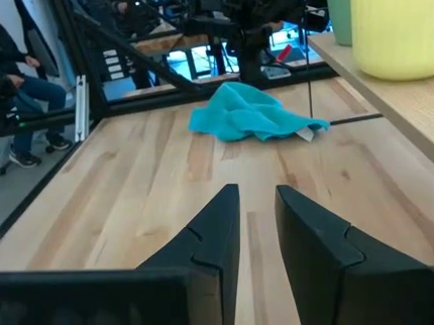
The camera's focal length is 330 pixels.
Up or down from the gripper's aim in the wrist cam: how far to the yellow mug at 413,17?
In the wrist camera image, the vertical offset of the yellow mug at 413,17 from the gripper's pointing line is 5.8 centimetres up.

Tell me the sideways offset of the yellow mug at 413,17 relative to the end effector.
Laterally, the yellow mug at 413,17 lies away from the gripper tips by 11.5 centimetres right.

